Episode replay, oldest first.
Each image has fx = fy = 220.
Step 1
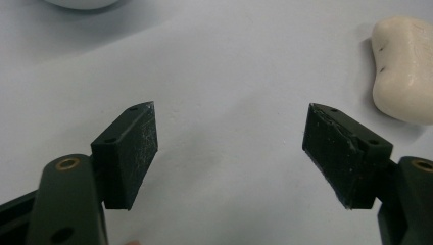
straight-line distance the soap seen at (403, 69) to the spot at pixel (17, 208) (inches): 8.7
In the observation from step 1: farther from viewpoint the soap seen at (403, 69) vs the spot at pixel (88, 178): soap seen at (403, 69)
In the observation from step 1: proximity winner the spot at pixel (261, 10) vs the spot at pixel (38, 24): spot at pixel (38, 24)
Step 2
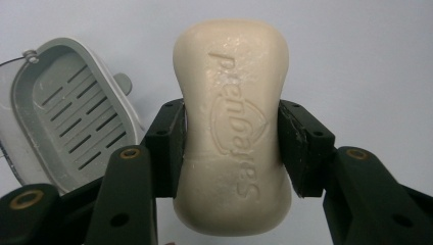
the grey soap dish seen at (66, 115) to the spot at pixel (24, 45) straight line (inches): 4.3
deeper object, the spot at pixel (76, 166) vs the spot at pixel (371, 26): spot at pixel (371, 26)
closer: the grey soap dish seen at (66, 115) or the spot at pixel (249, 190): spot at pixel (249, 190)
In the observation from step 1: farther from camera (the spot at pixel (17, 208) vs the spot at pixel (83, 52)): spot at pixel (83, 52)
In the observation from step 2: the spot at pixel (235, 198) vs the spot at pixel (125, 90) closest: spot at pixel (235, 198)
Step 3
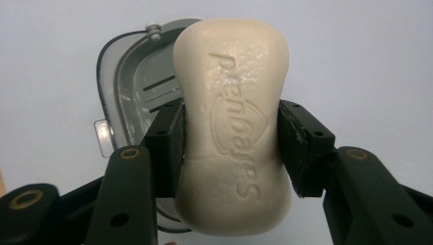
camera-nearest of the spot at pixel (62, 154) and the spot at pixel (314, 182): spot at pixel (314, 182)
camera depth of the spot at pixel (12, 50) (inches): 6.9
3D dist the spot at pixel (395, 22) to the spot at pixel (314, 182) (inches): 8.5
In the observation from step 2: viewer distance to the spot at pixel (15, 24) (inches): 8.9
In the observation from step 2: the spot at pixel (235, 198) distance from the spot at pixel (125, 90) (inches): 5.4
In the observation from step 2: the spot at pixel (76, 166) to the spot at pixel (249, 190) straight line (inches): 6.3
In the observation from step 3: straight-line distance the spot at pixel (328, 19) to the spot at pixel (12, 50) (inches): 10.6
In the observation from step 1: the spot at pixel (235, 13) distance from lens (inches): 7.4
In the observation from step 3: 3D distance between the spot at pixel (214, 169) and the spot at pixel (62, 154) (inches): 5.8
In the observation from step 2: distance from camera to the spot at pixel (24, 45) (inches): 8.8
